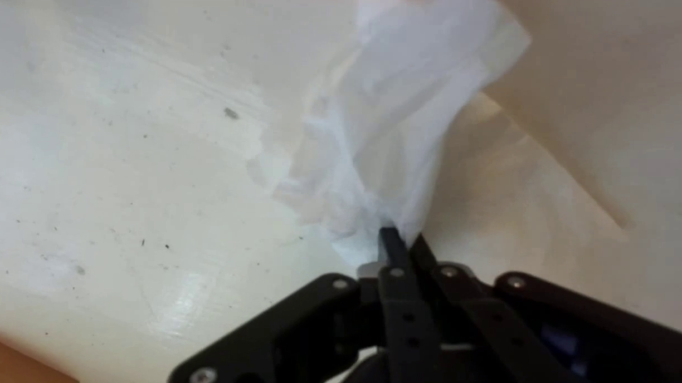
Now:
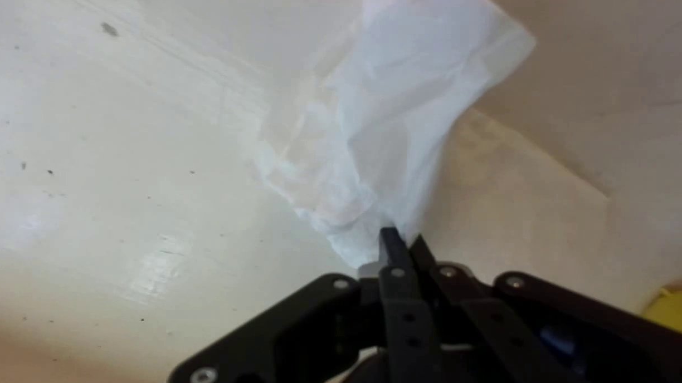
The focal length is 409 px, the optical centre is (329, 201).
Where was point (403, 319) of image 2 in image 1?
on the gripper
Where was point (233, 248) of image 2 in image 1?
hidden
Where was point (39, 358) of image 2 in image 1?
out of view
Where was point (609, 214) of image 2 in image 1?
out of view
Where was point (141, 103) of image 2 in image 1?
[256, 177]
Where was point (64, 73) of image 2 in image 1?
[187, 155]
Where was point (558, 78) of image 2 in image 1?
[667, 124]
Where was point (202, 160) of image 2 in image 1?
[311, 225]
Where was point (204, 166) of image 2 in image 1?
[313, 231]
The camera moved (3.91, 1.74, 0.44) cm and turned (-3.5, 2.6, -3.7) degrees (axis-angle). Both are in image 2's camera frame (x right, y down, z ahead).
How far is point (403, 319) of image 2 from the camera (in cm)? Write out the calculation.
Same point in image 1: it moves with the camera, so can't triangulate
Estimated depth ≈ 9.7 cm
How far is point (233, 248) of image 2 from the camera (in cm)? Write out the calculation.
Same point in image 1: hidden, so can't triangulate
Estimated depth ≈ 20.4 cm
